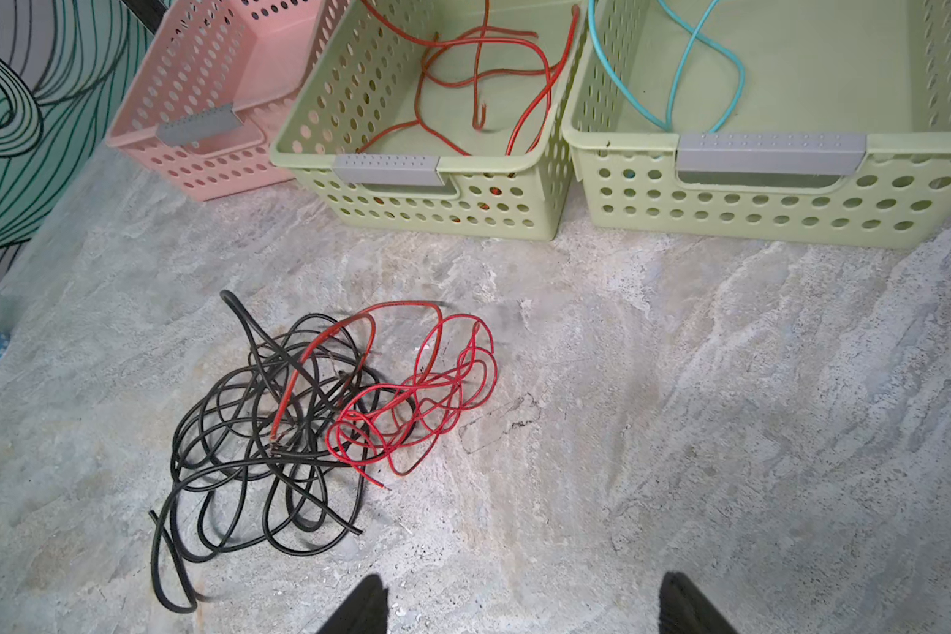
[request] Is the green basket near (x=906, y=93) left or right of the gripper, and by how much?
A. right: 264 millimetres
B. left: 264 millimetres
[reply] A
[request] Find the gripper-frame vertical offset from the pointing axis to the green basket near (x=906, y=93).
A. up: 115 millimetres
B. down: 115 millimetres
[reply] A
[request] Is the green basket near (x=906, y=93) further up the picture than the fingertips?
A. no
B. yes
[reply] B
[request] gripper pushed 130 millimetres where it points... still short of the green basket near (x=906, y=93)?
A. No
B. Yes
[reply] B
